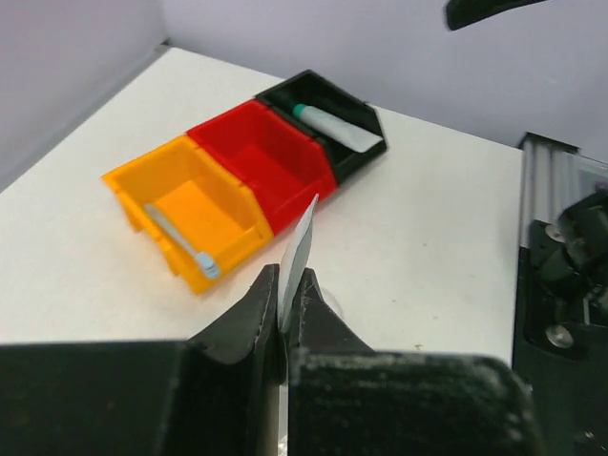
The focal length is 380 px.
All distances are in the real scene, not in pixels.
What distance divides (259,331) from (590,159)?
2.569ft

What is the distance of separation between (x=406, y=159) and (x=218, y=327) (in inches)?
22.88

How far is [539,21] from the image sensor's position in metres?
0.539

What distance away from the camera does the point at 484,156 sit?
2.091 ft

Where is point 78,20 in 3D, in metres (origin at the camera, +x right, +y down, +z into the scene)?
(-0.354, -0.327, 0.586)

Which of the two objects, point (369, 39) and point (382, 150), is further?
point (369, 39)

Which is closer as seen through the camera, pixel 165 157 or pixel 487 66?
pixel 165 157

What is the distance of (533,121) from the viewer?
648 mm

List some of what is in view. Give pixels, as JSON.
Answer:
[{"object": "toothpaste", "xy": [301, 242]}]

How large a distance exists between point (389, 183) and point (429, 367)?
1.872 feet

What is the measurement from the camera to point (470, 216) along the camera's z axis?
0.558 m

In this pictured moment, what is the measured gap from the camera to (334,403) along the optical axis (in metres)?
0.030

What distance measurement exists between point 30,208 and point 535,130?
31.90 inches

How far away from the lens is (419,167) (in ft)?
2.001

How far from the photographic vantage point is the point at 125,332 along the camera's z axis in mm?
418

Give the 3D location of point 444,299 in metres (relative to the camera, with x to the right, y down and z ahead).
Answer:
(0.178, 0.090, 0.474)

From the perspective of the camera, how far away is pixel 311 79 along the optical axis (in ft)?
1.999

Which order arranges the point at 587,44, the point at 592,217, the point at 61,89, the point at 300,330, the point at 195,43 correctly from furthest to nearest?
the point at 195,43
the point at 61,89
the point at 587,44
the point at 592,217
the point at 300,330
